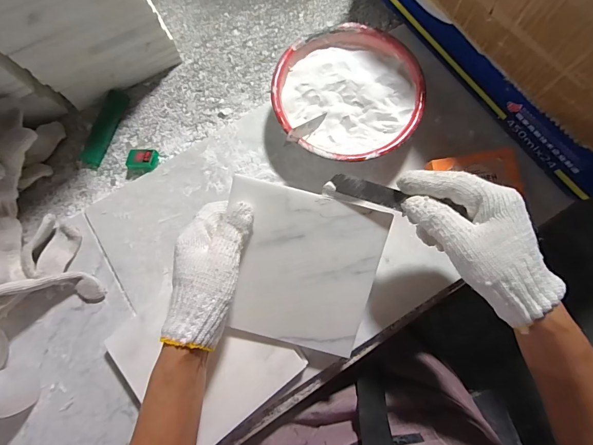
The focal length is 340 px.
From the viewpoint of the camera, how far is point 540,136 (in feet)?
1.23

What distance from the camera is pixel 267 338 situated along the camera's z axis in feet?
1.14

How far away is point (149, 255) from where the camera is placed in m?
0.40

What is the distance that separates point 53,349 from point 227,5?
49.2 cm

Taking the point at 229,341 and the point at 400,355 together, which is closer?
the point at 229,341

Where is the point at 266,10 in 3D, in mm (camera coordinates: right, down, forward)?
(-42, -299, 480)

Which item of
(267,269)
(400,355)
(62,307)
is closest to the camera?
(267,269)

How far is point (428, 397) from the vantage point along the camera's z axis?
1.337 ft

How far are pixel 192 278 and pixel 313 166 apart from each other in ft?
0.68

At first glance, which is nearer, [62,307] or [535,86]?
[535,86]

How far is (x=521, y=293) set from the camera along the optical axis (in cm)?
24.6

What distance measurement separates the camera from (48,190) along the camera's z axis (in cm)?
43.2

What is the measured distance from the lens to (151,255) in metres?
0.40

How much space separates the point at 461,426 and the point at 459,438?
0.055 ft

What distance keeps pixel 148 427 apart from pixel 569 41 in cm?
46.2

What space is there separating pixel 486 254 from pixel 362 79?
24.8 centimetres

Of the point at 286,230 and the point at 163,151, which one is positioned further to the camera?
the point at 163,151

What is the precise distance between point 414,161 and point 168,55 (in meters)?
0.35

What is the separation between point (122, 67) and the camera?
0.43 metres

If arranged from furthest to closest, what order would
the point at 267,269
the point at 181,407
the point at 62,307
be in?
the point at 62,307 → the point at 267,269 → the point at 181,407

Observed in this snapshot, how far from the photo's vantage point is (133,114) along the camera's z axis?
0.45 metres

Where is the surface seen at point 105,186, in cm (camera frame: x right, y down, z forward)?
(-24.2, -4.6, 43.1)

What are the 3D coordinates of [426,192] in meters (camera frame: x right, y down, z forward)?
(0.108, -0.025, 0.285)
